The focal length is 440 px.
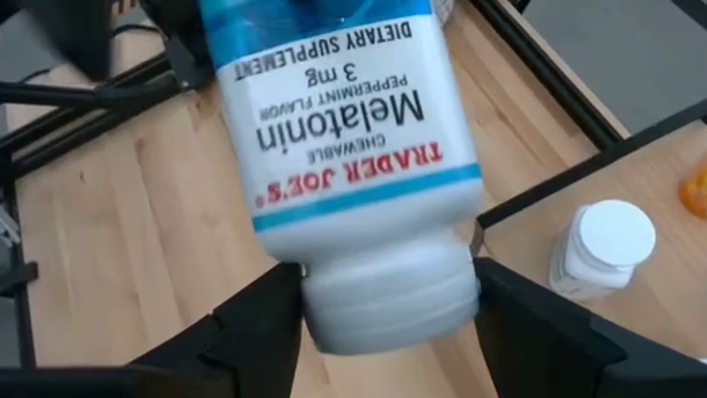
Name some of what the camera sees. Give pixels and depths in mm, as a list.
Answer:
- white bottle (341, 130): 85 mm

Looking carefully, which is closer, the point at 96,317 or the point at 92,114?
the point at 96,317

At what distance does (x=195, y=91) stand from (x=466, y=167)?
64.8 centimetres

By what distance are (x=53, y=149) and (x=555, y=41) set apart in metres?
1.569

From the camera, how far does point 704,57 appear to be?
1.441 meters

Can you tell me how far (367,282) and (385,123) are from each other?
32 millimetres

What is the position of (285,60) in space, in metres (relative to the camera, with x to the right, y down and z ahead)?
(-0.013, -0.027, 0.084)

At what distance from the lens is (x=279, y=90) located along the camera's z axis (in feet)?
0.279

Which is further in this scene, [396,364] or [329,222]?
[396,364]

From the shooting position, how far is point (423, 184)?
0.284 ft

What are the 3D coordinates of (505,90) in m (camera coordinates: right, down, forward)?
(0.194, -0.139, 0.559)

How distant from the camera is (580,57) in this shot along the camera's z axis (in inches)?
59.94

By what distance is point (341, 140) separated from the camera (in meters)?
0.085

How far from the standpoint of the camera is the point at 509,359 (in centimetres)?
8.5

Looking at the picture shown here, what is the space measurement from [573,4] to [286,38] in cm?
187.7

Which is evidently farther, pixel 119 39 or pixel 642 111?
pixel 642 111

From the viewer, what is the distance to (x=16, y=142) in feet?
2.165

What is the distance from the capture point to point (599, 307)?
1.009 feet
